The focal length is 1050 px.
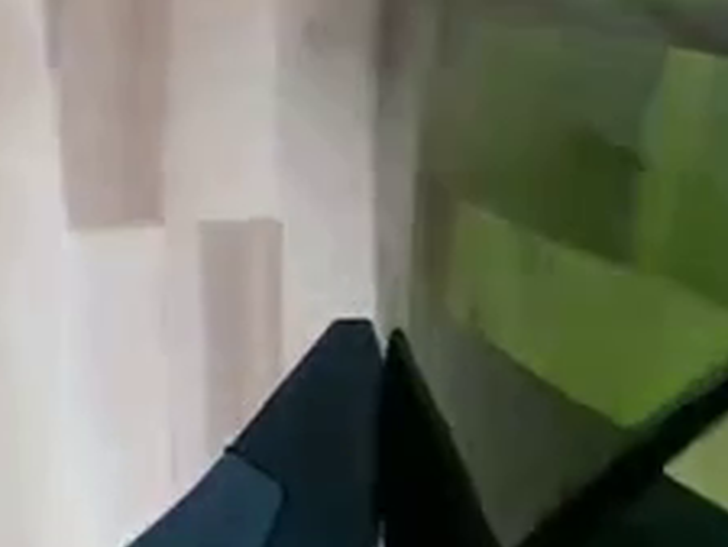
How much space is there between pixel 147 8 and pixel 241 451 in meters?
0.136

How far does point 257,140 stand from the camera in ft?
0.683

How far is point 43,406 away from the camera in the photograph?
0.231 metres

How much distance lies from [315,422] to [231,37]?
0.433ft

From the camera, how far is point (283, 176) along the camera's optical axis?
212 mm

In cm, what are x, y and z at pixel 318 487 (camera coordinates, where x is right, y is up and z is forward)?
(-0.3, -1.4, 7.1)

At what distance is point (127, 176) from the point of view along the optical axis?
0.682 ft

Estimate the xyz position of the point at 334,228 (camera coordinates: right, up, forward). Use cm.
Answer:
(-0.6, 1.0, 21.9)

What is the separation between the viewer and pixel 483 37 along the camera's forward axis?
0.666 feet

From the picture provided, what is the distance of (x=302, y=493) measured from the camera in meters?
0.069

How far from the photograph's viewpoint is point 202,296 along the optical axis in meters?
0.223

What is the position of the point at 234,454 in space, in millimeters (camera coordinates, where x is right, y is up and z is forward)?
(-9, -13, 75)

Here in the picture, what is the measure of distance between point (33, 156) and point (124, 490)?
0.084 metres

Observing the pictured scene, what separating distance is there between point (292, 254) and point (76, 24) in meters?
0.065

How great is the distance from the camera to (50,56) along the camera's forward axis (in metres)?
0.195

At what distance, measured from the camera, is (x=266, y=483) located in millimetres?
71

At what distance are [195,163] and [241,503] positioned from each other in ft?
0.485

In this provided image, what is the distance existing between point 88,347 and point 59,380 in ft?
0.035
